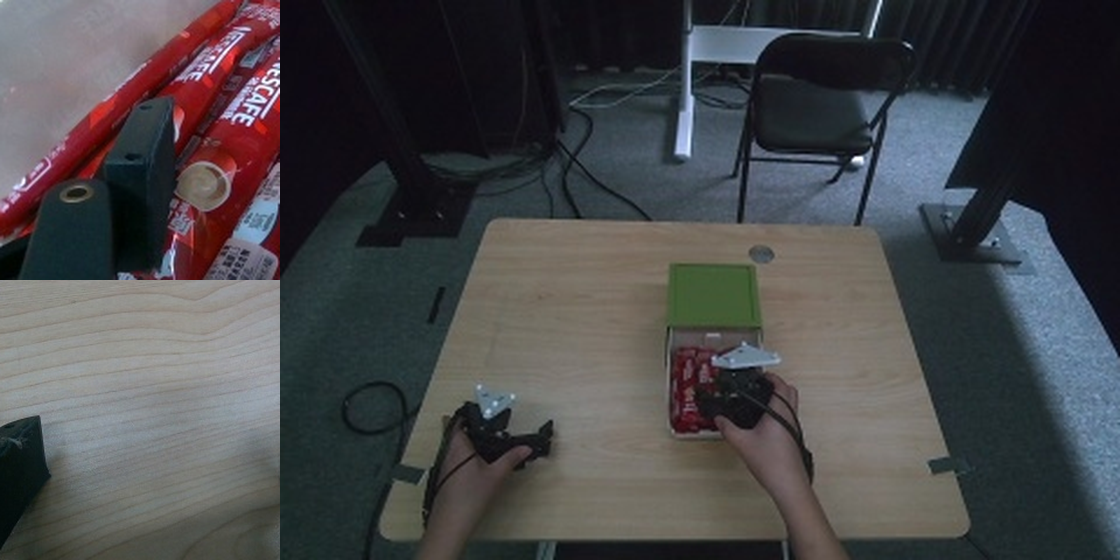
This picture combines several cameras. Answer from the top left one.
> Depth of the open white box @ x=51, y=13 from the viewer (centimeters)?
I'd estimate 10.5 centimeters.
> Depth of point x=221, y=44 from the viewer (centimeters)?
I'd estimate 14.2 centimeters.
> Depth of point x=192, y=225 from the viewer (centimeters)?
I'd estimate 8.4 centimeters.
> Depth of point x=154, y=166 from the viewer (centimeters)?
I'd estimate 7.6 centimeters.
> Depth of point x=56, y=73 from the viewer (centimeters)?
I'd estimate 11.7 centimeters.
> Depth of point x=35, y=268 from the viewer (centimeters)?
I'd estimate 5.8 centimeters.
